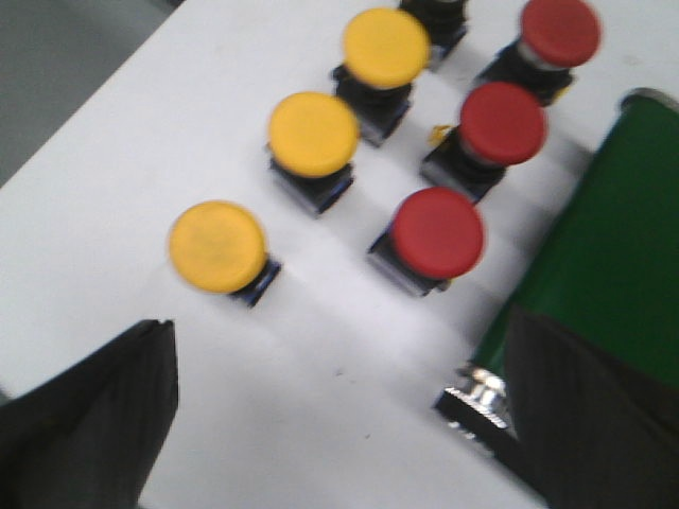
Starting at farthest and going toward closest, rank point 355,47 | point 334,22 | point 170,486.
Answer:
point 334,22 > point 170,486 > point 355,47

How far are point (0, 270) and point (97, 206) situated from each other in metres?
0.056

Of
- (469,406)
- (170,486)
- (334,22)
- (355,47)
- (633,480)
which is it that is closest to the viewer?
(633,480)

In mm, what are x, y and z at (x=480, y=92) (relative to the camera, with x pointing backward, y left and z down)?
(-226, -60, -60)

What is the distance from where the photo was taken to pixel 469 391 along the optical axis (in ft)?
0.663

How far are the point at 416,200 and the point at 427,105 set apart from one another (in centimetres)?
11.1

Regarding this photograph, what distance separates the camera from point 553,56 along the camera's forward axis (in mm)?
234

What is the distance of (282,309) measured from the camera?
0.273 meters

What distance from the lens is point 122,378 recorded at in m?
0.087

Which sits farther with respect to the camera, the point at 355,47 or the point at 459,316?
the point at 459,316

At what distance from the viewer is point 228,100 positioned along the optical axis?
0.978 feet

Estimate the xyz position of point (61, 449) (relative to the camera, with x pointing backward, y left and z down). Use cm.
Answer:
(-6.9, 3.7, 2.9)

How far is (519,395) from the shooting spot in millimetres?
109

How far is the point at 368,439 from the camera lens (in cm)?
26.1

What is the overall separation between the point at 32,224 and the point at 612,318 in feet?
0.918

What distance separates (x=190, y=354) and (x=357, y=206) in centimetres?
11.7

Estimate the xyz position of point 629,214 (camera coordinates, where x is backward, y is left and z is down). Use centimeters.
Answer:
(-22.3, -12.3, -0.7)

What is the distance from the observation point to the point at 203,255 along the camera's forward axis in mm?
202

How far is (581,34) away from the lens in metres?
0.236

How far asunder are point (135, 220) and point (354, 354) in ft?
0.447

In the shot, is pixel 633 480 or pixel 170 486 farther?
pixel 170 486

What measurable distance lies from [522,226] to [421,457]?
13.4 centimetres
